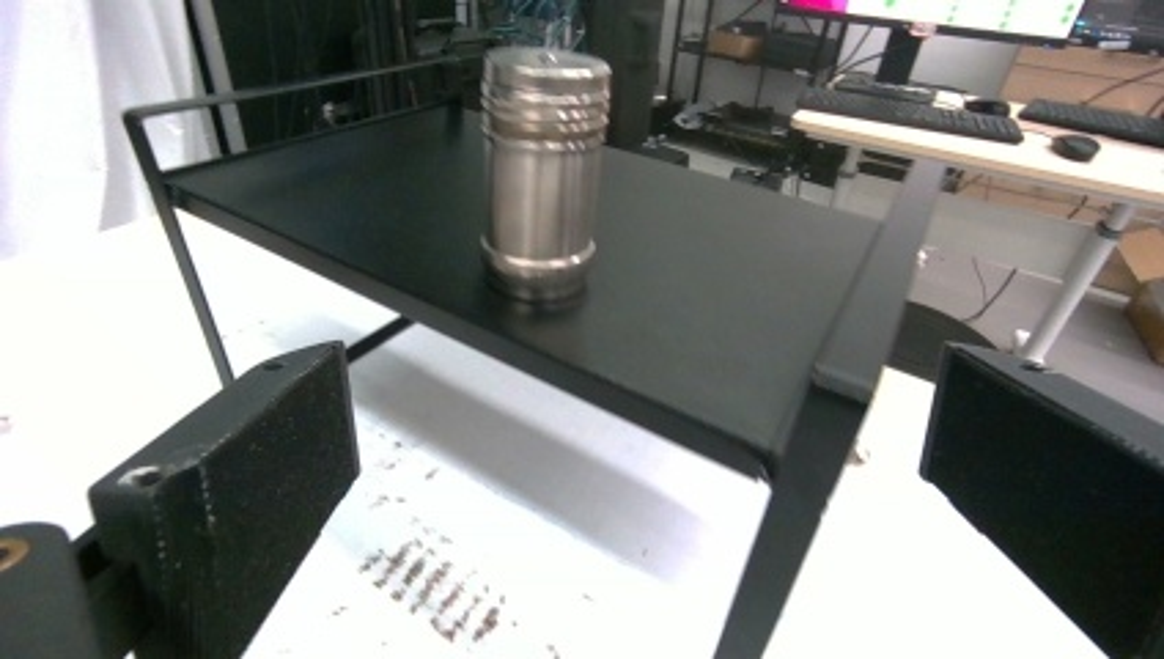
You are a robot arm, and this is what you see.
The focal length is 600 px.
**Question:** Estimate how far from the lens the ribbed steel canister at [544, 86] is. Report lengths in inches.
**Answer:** 7.0

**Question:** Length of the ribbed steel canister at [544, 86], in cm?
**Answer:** 8.2

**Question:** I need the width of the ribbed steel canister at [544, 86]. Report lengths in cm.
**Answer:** 3.7

